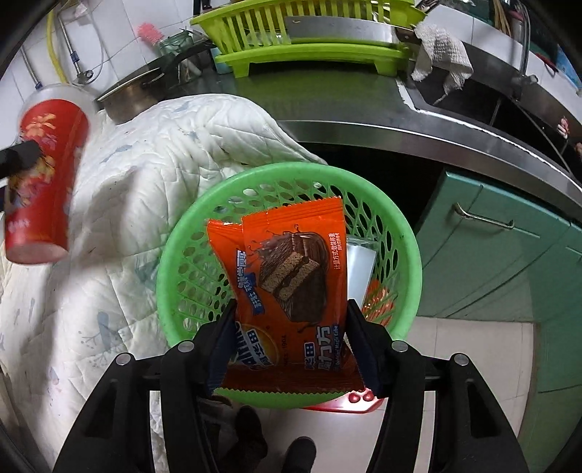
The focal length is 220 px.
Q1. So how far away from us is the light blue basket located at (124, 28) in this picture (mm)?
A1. I don't see any light blue basket in this image.

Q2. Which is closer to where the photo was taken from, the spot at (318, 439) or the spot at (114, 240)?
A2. the spot at (114, 240)

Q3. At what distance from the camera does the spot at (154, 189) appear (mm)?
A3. 203 mm

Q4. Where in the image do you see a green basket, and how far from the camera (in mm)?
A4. (175, 251), 235 mm

